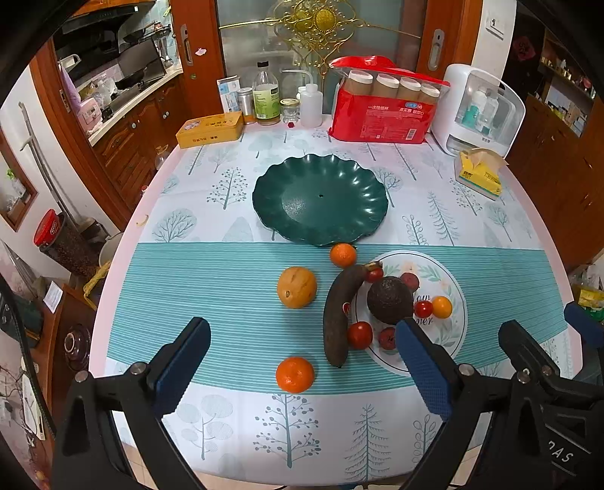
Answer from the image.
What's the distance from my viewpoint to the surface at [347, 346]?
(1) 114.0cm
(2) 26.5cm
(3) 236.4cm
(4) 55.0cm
(2)

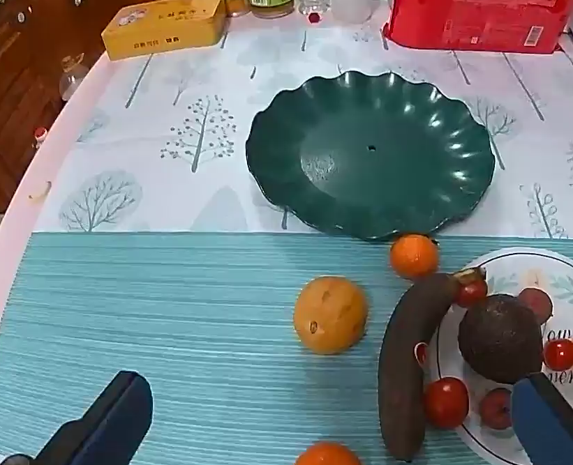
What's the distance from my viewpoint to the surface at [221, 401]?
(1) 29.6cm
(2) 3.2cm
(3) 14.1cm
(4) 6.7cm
(1)

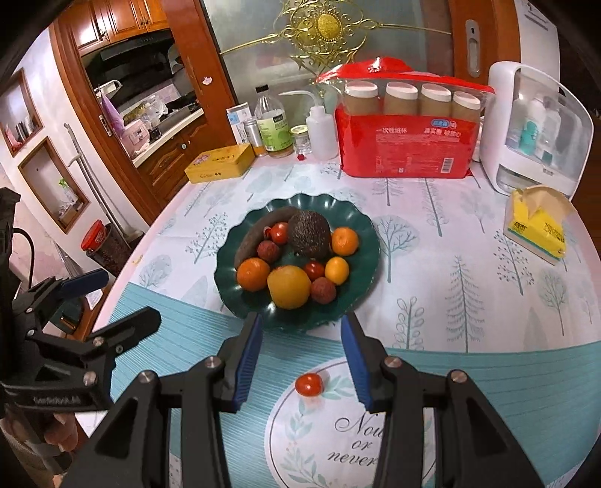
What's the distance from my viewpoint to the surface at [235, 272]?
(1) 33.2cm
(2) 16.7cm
(1)

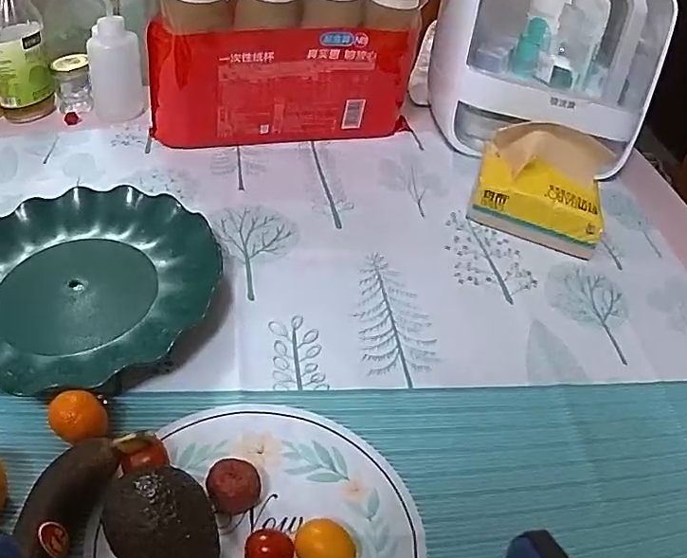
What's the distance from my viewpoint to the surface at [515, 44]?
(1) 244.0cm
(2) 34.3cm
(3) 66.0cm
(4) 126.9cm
(3)

